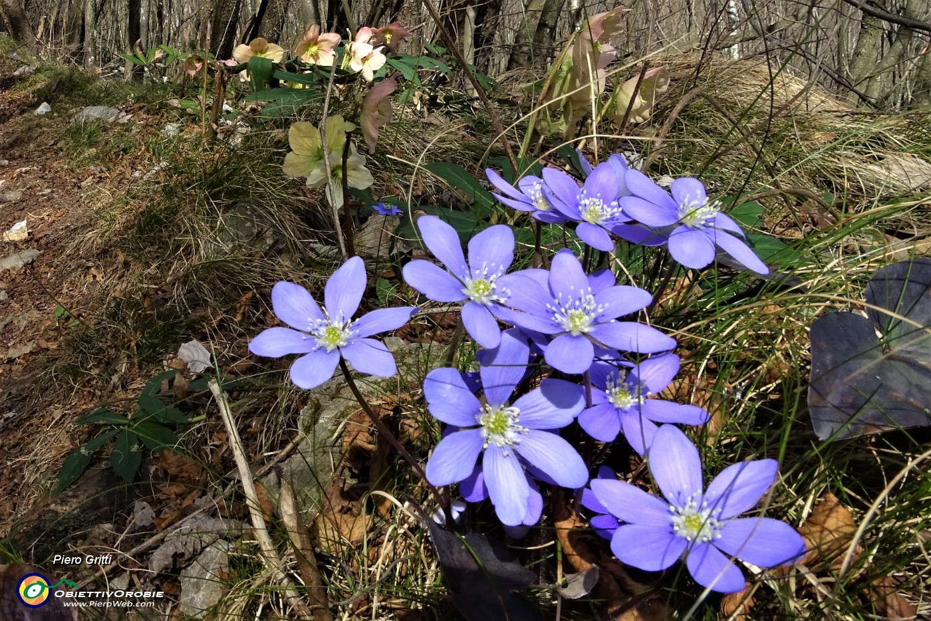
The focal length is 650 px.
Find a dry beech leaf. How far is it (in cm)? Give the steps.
Pixel: (828, 534)
Endpoints: (822, 566), (834, 495)
Apparent size = √((834 − 822)² + (566 − 495)²) = 72 px
Actual size ≈ 1.3 cm
Depth = focal length × actual size / apparent size = 650 × 1.3 / 72 = 11.7 cm
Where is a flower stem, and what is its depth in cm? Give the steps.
Pixel: (398, 443)
Endpoints: (340, 360), (453, 527)
Apparent size = √((453 − 340)² + (527 − 360)²) = 202 px
Actual size ≈ 3.3 cm
Depth = focal length × actual size / apparent size = 650 × 3.3 / 202 = 10.6 cm
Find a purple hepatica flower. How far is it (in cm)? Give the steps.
Pixel: (697, 516)
Endpoints: (591, 486), (803, 546)
Apparent size = √((803 − 591)² + (546 − 486)²) = 220 px
Actual size ≈ 3.1 cm
Depth = focal length × actual size / apparent size = 650 × 3.1 / 220 = 9.2 cm
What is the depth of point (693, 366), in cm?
14.5
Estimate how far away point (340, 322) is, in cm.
10.7
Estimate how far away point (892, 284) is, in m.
0.129
